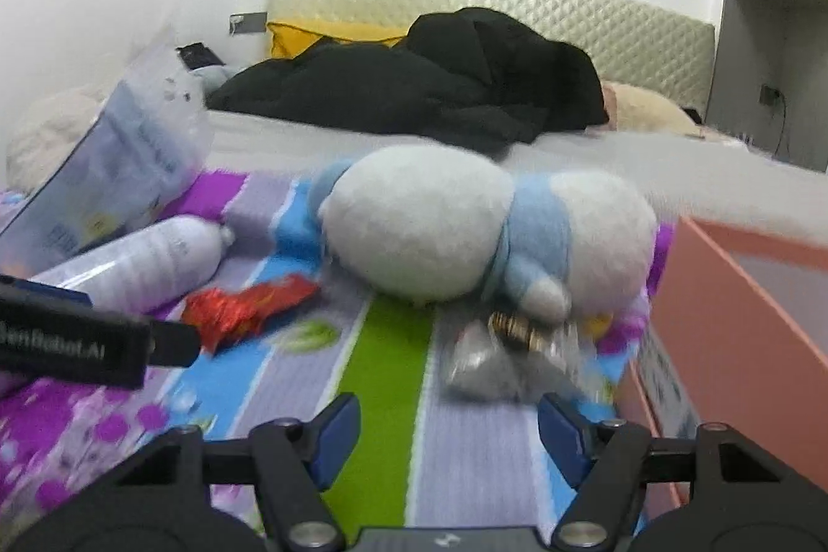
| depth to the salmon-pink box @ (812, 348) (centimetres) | 10 |
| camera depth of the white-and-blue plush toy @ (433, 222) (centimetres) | 28 |
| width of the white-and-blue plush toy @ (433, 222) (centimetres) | 9 |
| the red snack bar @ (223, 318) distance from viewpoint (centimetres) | 27 |
